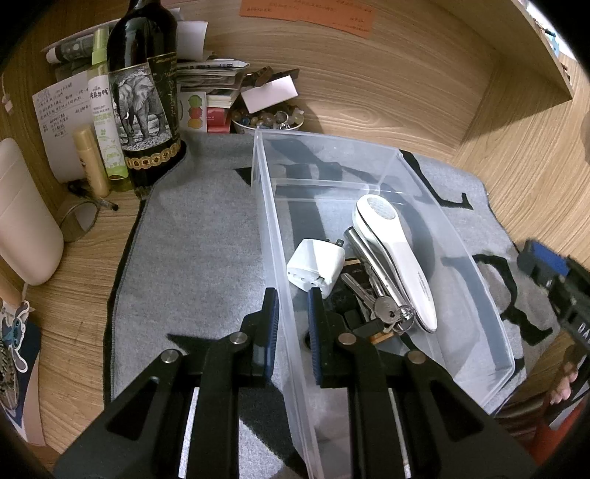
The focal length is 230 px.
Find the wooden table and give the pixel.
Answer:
[74, 302]

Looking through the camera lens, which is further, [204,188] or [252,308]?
[204,188]

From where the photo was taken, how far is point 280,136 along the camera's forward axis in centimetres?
19.6

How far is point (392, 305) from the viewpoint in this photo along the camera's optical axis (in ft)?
0.551

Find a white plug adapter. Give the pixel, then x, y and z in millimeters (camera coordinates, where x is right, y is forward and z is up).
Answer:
(315, 267), at (14, 158, -20)

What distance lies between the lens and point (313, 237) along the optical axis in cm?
22.2

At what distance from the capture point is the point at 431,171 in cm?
37.2

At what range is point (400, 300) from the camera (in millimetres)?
174

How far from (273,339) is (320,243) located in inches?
3.88

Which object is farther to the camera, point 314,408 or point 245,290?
point 245,290

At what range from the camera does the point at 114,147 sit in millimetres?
185

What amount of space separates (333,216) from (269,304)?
0.166m

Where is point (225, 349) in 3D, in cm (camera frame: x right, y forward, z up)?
(-2.4, 7.0, -3.9)

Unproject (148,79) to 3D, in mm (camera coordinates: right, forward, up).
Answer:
(-124, 125, 134)

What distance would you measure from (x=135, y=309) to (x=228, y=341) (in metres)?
0.127

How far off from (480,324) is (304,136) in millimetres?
229

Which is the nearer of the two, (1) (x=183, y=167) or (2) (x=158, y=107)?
(2) (x=158, y=107)

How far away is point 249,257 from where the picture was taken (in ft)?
0.640

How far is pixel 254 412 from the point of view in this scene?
0.117 m

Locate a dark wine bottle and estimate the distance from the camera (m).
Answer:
(143, 95), 0.133 m

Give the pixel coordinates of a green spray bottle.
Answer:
(106, 121)
